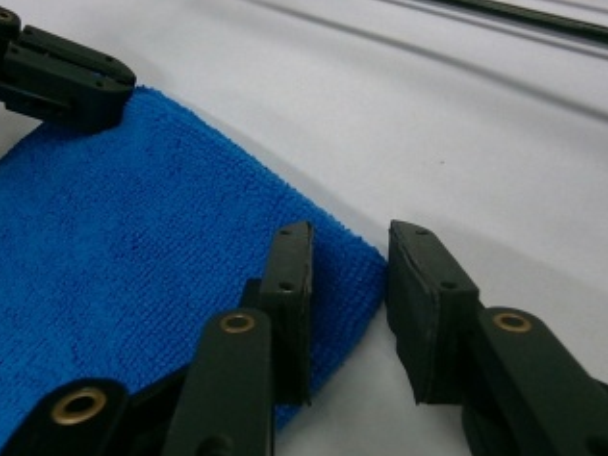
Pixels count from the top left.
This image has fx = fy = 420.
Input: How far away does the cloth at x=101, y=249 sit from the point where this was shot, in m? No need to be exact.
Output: Roughly 0.12 metres
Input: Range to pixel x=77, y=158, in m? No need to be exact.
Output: Roughly 0.16 metres
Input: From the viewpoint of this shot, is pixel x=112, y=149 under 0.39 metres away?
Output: Yes
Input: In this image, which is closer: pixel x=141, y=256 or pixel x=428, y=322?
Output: Pixel x=428, y=322
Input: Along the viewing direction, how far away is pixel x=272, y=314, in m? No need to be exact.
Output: Roughly 0.07 metres
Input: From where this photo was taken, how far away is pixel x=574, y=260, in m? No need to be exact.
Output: Roughly 0.10 metres
